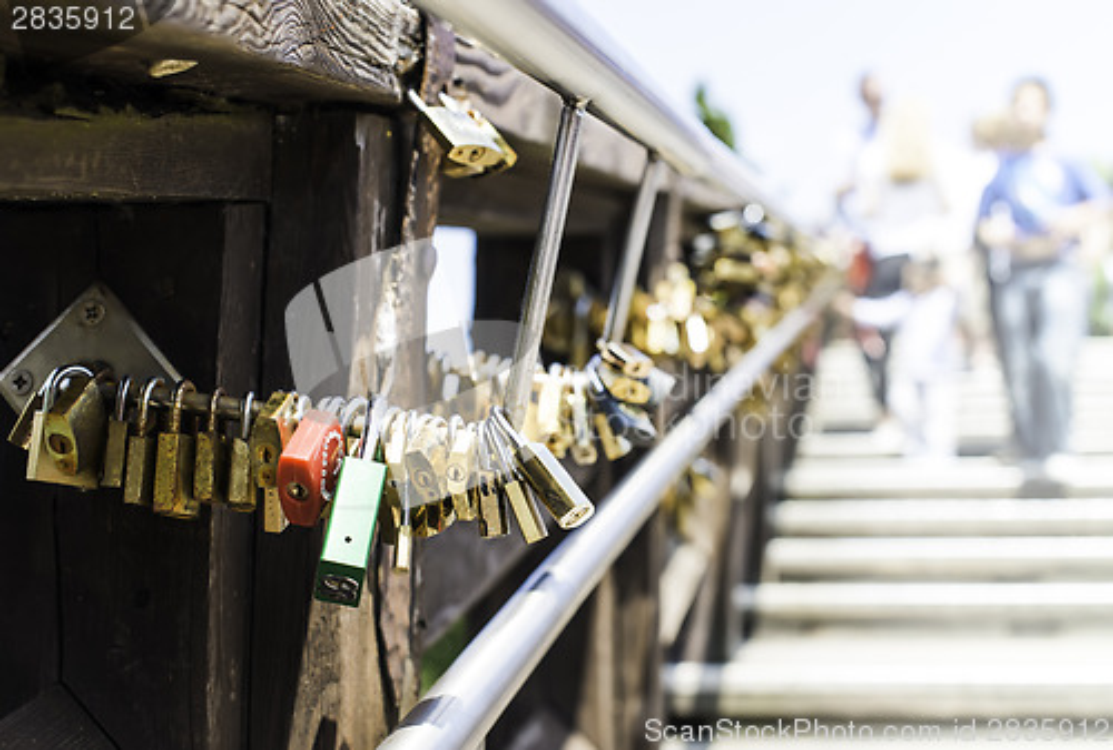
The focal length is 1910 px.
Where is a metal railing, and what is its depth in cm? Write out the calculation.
Position in the image: (582, 564)
Edges: (417, 746), (826, 283)
Apparent span = √((826 - 417)² + (746 - 283)²) = 618 px
Real span ≈ 78.9 cm
Depth = focal length × real span / apparent span = 1910 × 78.9 / 618 = 243.8 cm
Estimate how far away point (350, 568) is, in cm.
200.6
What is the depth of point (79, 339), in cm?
224.7
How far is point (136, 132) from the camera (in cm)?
210.7
